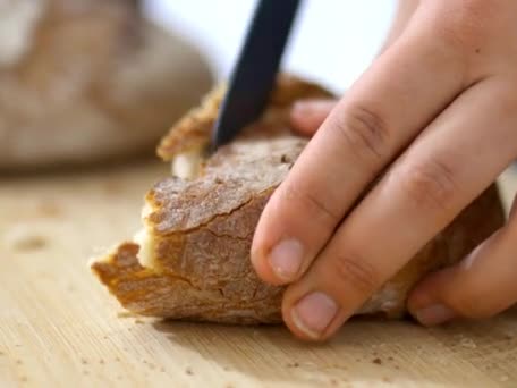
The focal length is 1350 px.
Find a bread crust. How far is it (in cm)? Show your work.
Pixel: (228, 225)
Endpoints: (92, 266), (500, 214)
Size in pixels = √((500 - 92)² + (266 - 214)²) = 411 px
Real size ≈ 12.0 cm
Distance from the camera = focal length · real size / size in pixels = 1350 · 12.0 / 411 = 39.4 cm
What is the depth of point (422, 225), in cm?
38.2
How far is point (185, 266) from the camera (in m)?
0.39
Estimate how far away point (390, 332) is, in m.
0.41
